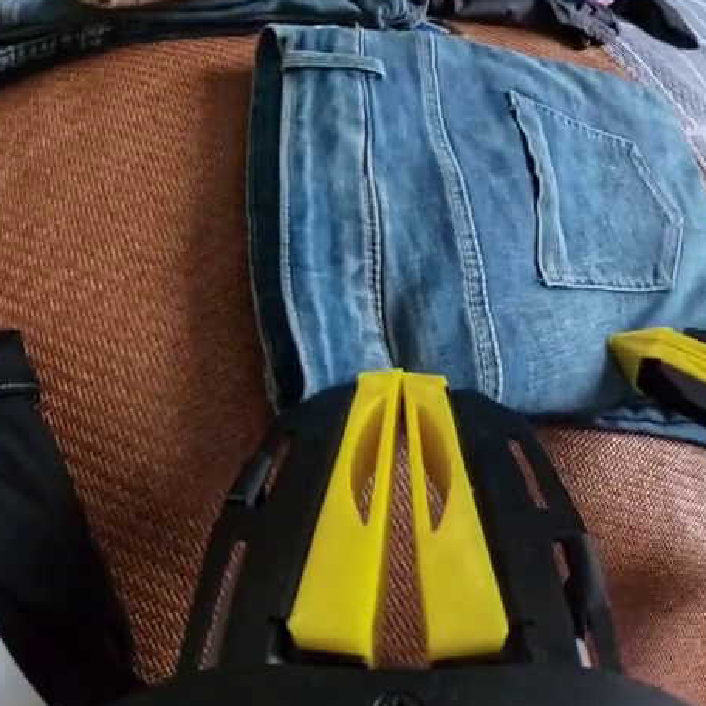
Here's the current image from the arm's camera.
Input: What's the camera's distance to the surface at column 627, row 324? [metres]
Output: 0.348 m.
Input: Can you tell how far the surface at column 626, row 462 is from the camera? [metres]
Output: 0.341 m, roughly.
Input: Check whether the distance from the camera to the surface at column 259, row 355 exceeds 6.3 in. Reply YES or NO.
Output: YES
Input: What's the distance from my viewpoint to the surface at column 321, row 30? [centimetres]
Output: Its depth is about 34.9 cm.
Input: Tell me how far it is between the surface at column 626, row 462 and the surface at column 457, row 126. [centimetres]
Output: Close to 34.8 cm.
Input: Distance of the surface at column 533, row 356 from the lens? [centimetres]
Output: It's 31.1 cm away.
